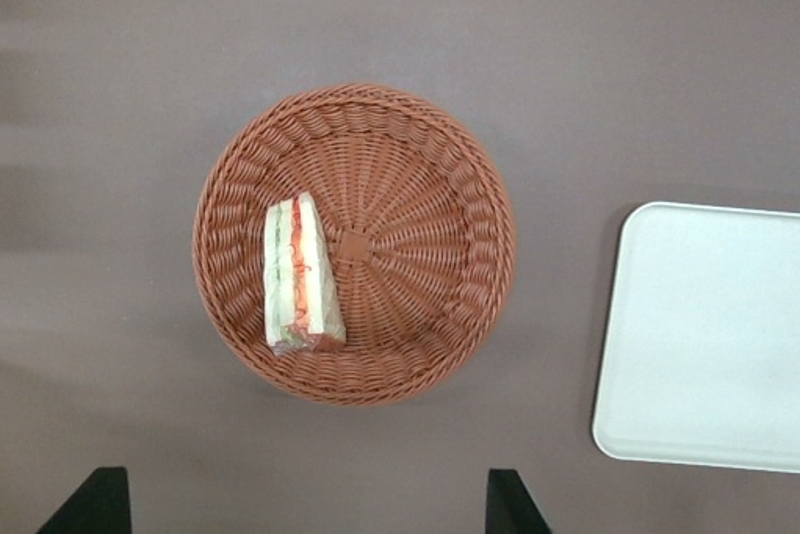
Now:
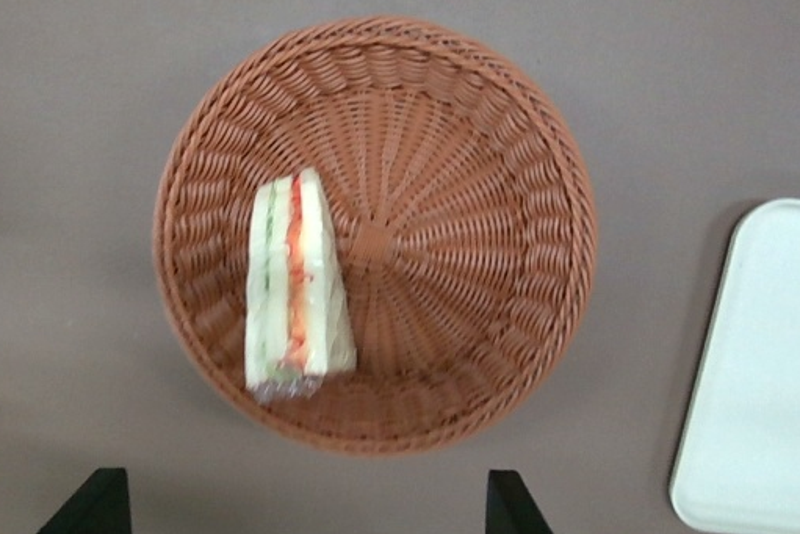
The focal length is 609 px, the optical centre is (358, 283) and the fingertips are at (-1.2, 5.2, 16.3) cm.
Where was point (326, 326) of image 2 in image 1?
[322, 302]
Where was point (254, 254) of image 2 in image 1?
[267, 254]
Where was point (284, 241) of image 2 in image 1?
[289, 244]
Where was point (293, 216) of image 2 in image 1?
[295, 227]
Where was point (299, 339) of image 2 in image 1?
[303, 310]
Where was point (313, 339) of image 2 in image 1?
[313, 310]
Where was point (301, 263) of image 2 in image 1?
[302, 259]
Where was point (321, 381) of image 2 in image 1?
[320, 339]
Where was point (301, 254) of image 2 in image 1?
[302, 253]
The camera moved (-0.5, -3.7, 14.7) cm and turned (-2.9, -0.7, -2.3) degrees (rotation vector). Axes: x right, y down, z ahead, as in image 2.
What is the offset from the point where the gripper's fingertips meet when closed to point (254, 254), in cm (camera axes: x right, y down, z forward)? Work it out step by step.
In image 1: (267, 254)
Lens distortion: small
Without the rotation = (267, 254) rotated by (2.9, 0.7, 2.3) degrees = (276, 220)
Disparity in y = 220 - 254 = -34 px
Pixels from centre = 220 - 283 = -63 px
Depth = (focal length * move down - pixels from centre * move ahead) / disparity = (609 * (-3.7) - (-63) * 14.7) / (-34) = (-2253.3 - (-926.1)) / (-34) = -1327.2 / (-34) = 39.0 cm
Right of the camera = (x - centre x) * depth / focal length = (254 - 358) * 39.0 / 609 = -6.7 cm
Down from the camera = (y - centre y) * depth / focal length = (254 - 283) * 39.0 / 609 = -1.9 cm
From the fingertips = (right, down, depth) - fingertips = (-6.7, -1.9, 39.0) - (-1.2, 5.2, 16.3) = (-5.5, -7.1, 22.7) cm
Between the fingers? no
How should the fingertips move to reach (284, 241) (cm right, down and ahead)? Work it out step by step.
In image 1: (289, 244)
Lens distortion: small
Without the rotation = (289, 244) rotated by (2.9, 0.7, 2.3) degrees = (298, 210)
Disparity in y = 210 - 241 = -31 px
Pixels from centre = 210 - 283 = -73 px
Depth = (focal length * move down - pixels from centre * move ahead) / disparity = (609 * (-3.7) - (-73) * 14.7) / (-31) = (-2253.3 - (-1073.1)) / (-31) = -1180.2 / (-31) = 38.1 cm
Right of the camera = (x - centre x) * depth / focal length = (284 - 358) * 38.1 / 609 = -4.6 cm
Down from the camera = (y - centre y) * depth / focal length = (241 - 283) * 38.1 / 609 = -2.6 cm
From the fingertips = (right, down, depth) - fingertips = (-4.6, -2.6, 38.1) - (-1.2, 5.2, 16.3) = (-3.4, -7.8, 21.8) cm
Between the fingers? no
